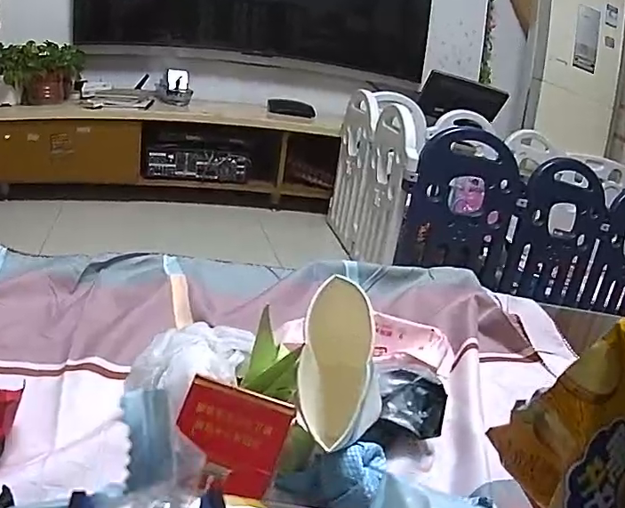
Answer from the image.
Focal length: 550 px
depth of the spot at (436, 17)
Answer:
about 2.616 metres
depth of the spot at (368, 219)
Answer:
about 1.869 metres
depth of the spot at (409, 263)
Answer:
about 1.642 metres
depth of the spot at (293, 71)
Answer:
about 2.568 metres
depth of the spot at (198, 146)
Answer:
about 2.210 metres
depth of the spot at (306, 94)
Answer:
about 2.626 metres
